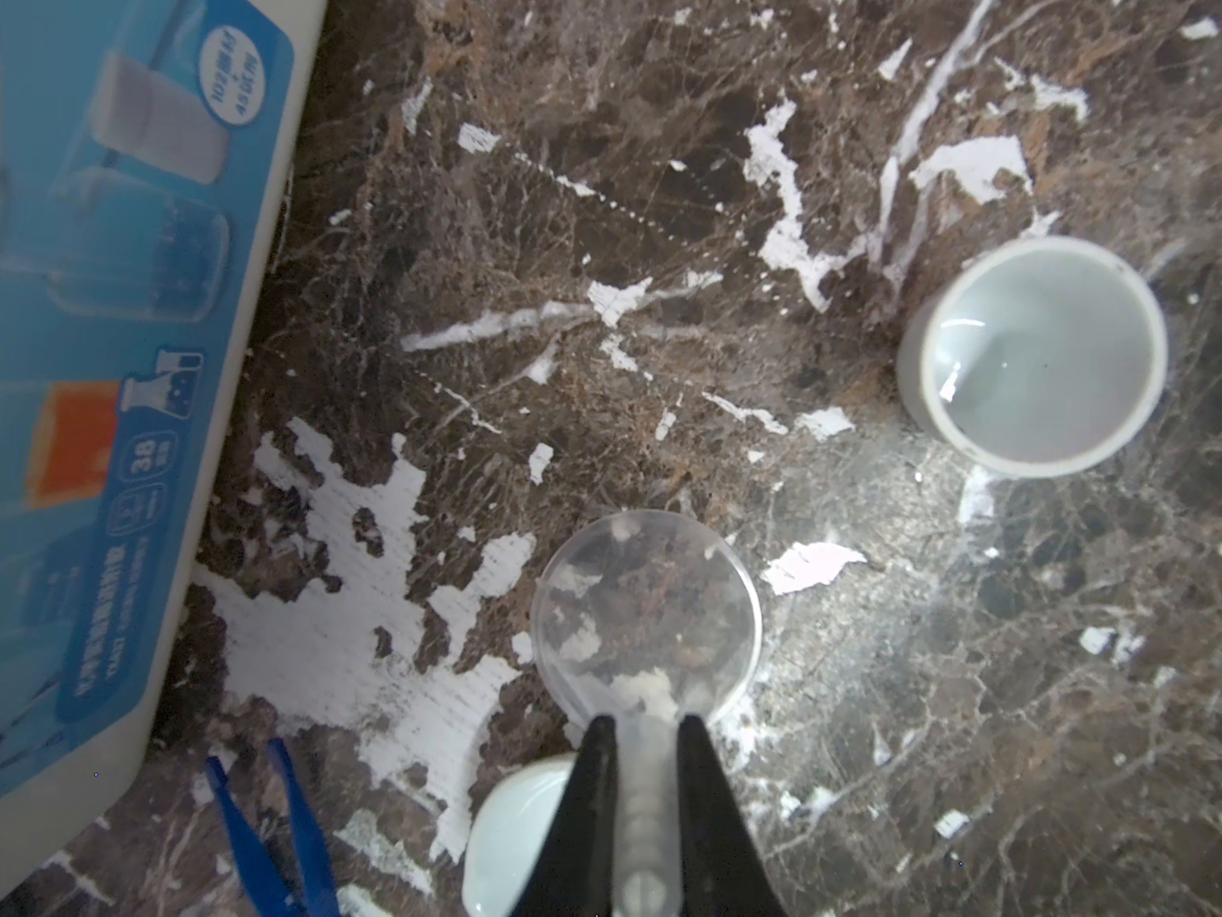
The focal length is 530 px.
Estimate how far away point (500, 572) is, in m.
0.16
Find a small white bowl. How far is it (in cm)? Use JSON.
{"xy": [1034, 352], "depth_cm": 12.9}
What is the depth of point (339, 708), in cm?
17.1
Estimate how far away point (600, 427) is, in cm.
15.3
